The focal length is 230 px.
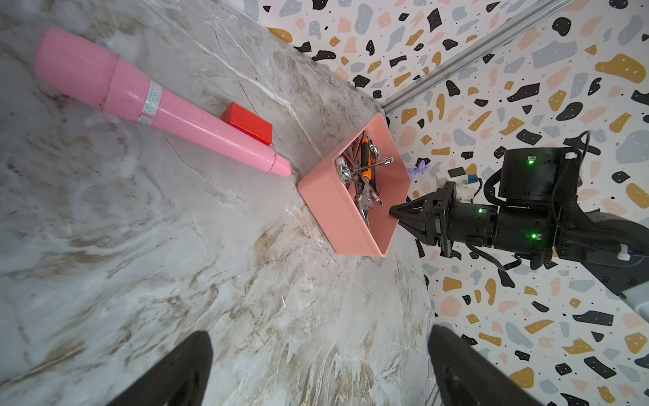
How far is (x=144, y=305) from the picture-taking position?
192mm

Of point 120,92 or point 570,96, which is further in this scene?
point 570,96

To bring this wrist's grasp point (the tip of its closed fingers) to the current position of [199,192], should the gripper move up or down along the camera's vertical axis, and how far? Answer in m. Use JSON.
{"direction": "up", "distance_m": 0.069}

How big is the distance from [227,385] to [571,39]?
2.827ft

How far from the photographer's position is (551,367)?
0.534m

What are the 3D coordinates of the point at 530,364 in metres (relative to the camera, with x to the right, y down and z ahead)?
(0.516, 0.353, 0.558)

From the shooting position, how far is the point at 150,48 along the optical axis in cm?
23.7

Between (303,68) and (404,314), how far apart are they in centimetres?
52.7

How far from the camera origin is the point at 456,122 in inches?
25.17

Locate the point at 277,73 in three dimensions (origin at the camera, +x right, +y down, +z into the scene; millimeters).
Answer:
(-72, -211, 373)

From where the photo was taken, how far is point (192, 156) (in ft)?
0.806

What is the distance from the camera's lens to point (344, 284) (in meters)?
0.384

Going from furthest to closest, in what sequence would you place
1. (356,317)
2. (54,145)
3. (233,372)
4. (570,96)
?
1. (570,96)
2. (356,317)
3. (233,372)
4. (54,145)

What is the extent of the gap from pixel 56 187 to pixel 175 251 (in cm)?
9.2

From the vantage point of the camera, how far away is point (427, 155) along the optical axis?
0.691 meters

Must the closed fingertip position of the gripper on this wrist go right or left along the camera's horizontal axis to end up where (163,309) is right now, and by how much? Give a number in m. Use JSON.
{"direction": "left", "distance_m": 0.139}

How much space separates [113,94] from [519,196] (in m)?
0.418

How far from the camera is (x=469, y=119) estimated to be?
62.0cm

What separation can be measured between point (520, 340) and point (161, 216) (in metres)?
0.796

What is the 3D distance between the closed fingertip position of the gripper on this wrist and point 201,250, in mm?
185

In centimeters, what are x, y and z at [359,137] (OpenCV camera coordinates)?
(7.3, -13.0, 43.3)

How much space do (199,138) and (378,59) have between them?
19.66 inches

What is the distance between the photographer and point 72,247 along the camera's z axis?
0.555 feet

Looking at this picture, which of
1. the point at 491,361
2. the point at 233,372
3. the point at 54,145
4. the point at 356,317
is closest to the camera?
the point at 54,145

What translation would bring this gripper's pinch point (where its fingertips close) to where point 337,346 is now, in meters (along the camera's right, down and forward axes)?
(0.025, 0.140, 0.247)

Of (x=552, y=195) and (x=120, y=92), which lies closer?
(x=120, y=92)
